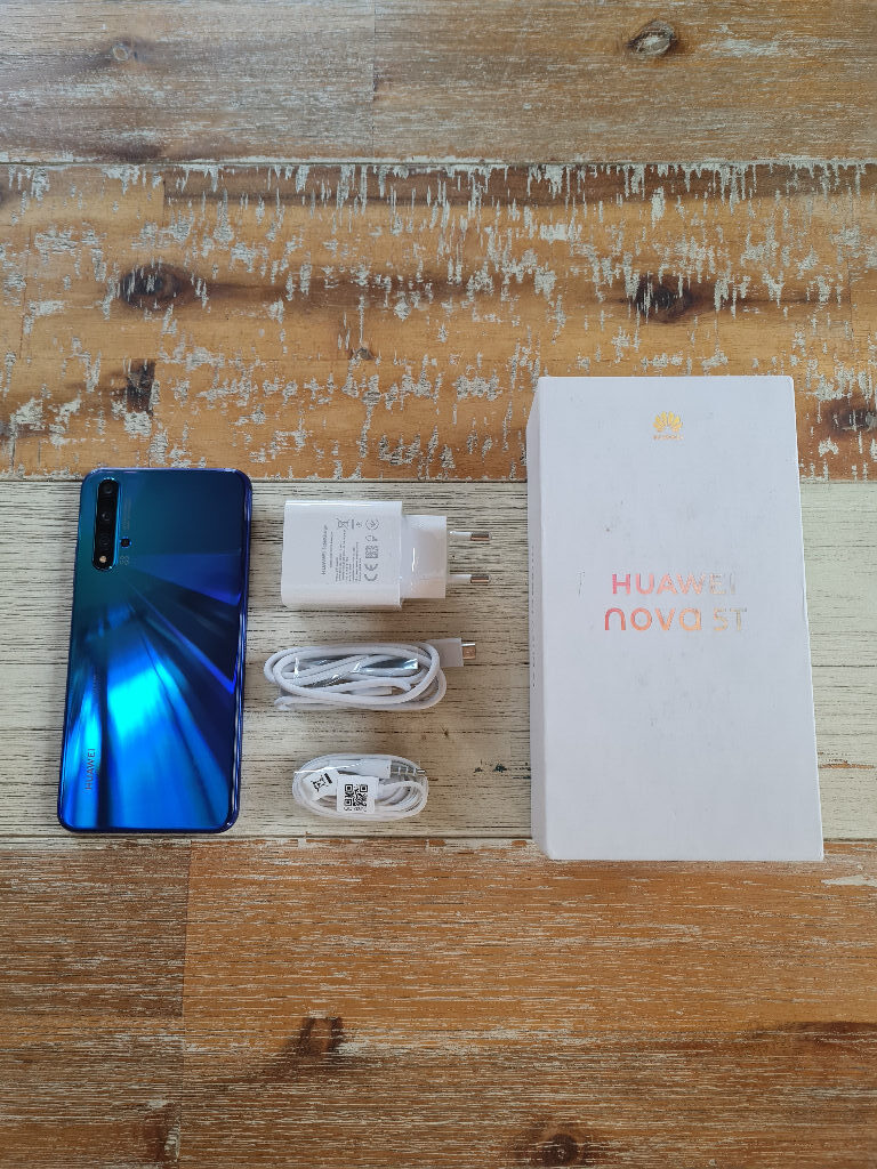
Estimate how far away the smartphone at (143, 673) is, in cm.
37.1
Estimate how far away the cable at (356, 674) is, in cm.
36.4
